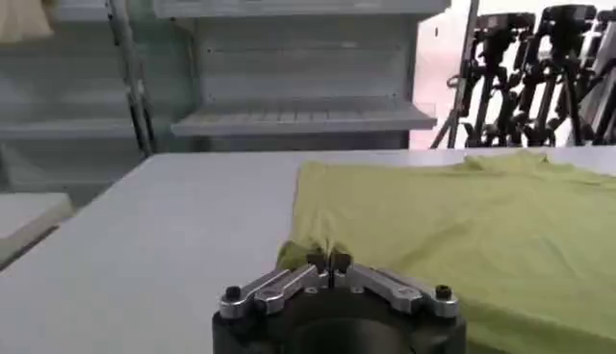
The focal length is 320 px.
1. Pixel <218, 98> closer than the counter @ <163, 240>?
No.
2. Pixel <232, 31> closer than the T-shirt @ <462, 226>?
No.
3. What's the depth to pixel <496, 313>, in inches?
It's roughly 9.7 inches from the lens.
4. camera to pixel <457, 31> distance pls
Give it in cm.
Around 135.6 centimeters.
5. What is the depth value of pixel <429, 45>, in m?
Maybe 1.359 meters.
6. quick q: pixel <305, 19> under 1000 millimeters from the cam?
No.
